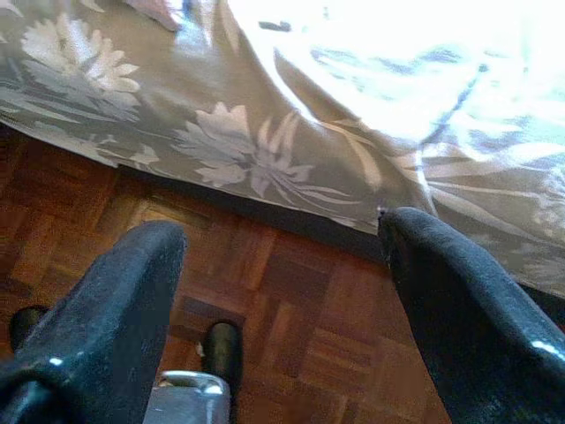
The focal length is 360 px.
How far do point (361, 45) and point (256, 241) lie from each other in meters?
0.470

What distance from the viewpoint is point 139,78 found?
1.066 feet

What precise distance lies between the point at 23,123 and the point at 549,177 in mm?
664

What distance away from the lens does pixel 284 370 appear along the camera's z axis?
2.251 ft

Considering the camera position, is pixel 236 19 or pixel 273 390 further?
pixel 273 390

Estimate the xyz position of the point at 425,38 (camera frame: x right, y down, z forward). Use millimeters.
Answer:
(130, -151, 308)

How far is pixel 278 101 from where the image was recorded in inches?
12.59

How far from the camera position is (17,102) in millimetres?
452

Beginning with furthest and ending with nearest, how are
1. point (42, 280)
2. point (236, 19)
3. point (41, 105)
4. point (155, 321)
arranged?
point (42, 280), point (41, 105), point (236, 19), point (155, 321)

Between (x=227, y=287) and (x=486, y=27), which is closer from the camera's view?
(x=486, y=27)

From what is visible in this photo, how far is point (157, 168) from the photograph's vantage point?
517mm

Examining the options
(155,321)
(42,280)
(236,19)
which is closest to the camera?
(155,321)

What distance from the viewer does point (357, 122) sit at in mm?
319

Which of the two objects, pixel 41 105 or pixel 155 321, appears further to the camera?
pixel 41 105

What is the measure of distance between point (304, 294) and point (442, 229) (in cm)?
64.8

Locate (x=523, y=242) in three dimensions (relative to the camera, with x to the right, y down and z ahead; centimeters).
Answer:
(26.1, 3.5, 37.2)

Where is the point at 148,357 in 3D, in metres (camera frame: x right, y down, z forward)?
(-0.027, 0.031, 0.073)

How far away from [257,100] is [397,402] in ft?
2.177

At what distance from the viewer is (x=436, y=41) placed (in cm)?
30.9

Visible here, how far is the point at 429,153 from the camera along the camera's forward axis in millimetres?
328

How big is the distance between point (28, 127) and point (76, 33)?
29.5 cm

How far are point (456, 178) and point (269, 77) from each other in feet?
0.670

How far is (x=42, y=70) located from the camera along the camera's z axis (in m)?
0.354
